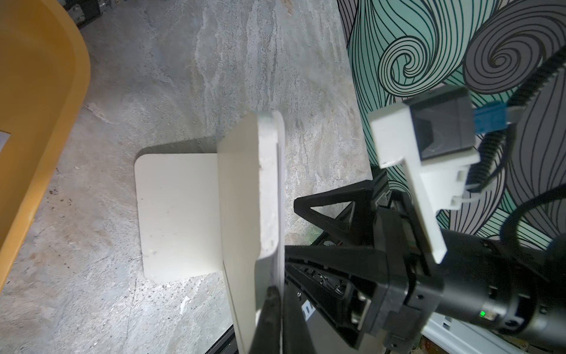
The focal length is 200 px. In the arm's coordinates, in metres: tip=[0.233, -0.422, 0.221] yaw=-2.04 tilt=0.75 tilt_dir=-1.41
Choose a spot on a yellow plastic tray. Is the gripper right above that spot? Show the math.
Yellow plastic tray: pixel (44, 54)
Going straight down, the gripper lands at: (183, 214)
Gap right in the picture: about -0.114 m
Gap up in the picture: about 0.154 m
Picture right, in the arm's axes = (cos(yaw), sin(yaw)) = (cos(-2.04), sin(-2.04)) = (-0.452, -0.892)
Picture up, in the arm's axes = (-sin(yaw), cos(yaw)) = (0.892, -0.452)
Move = gap right * picture right + gap up * picture up = -0.114 * (-0.452, -0.892) + 0.154 * (0.892, -0.452) = (0.189, 0.032) m
Goal = tip + move = (0.233, -0.422) + (0.189, 0.032) = (0.422, -0.390) m
Distance to move = sqrt(0.189^2 + 0.032^2) = 0.192 m
Lined up (within 0.02 m)? 0.192 >= 0.02, so no
